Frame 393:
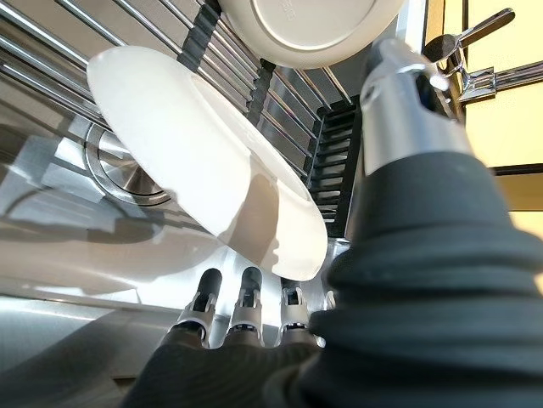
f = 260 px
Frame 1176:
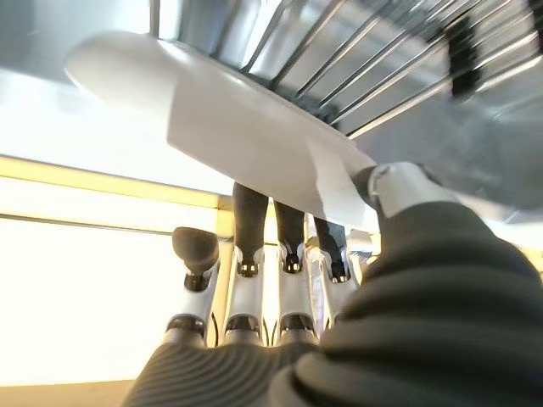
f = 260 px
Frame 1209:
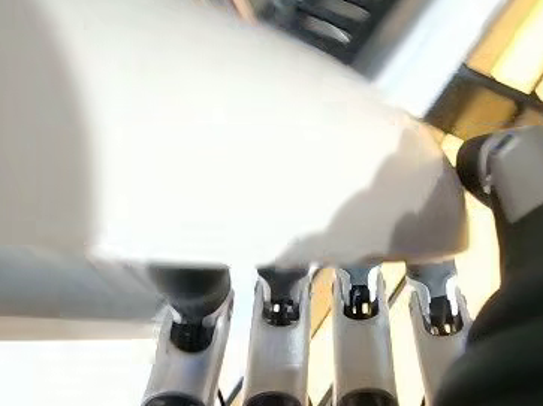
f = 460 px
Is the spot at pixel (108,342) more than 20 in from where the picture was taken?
nope
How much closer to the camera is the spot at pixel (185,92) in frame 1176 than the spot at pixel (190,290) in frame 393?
12.1 in
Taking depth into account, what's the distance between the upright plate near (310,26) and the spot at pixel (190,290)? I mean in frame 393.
approx. 14.6 in
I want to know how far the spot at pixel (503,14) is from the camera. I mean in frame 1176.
approx. 5.5 in
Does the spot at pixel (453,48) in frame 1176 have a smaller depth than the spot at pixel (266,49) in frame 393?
yep
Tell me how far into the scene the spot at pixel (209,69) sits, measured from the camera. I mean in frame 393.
approx. 10.4 in
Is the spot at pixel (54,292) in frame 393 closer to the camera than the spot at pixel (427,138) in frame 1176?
yep
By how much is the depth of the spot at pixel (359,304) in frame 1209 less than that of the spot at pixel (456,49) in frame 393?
7.9 in
